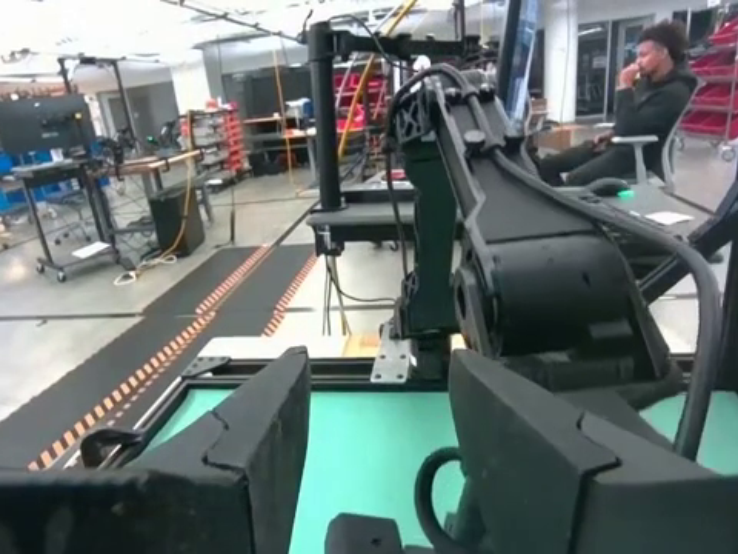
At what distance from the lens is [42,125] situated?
4.259m

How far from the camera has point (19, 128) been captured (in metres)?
4.164

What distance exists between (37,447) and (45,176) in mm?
3103

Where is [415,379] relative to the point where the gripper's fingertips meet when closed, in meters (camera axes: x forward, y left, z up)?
(0.608, -0.063, -0.127)

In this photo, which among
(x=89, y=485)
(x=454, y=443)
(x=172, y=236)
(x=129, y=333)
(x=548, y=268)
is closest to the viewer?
(x=89, y=485)

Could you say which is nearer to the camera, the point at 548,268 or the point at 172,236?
the point at 548,268

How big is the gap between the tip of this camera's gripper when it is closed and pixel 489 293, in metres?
0.103

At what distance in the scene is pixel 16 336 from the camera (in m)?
3.440

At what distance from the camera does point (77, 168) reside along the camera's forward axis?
4475mm

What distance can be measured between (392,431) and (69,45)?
251.02 inches

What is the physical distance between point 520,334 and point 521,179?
7.8 cm

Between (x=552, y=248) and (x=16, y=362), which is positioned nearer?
(x=552, y=248)

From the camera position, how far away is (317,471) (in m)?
0.589

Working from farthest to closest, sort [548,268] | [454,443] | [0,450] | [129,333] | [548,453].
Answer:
1. [129,333]
2. [0,450]
3. [454,443]
4. [548,268]
5. [548,453]

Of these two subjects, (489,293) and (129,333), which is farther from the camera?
(129,333)

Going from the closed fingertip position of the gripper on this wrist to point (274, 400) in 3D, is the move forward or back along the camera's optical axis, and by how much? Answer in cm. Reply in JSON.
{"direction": "back", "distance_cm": 3.3}

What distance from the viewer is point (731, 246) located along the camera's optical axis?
2.034 feet

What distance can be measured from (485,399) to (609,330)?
0.134 m

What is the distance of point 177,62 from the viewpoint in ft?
18.589

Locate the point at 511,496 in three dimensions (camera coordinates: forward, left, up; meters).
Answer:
(0.079, -0.022, -0.034)

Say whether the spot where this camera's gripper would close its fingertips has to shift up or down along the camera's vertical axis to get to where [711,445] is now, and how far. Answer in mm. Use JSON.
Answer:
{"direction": "down", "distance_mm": 165}

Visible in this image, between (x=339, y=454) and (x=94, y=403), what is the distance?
2428 millimetres

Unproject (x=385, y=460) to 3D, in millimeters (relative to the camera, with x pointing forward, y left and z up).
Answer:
(592, -18, -219)

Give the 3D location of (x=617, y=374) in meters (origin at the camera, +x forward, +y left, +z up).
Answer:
(0.194, -0.094, -0.037)

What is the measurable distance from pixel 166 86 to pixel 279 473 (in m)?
6.599

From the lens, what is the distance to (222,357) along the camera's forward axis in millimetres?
851

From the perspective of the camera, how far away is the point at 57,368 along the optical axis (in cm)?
293.6
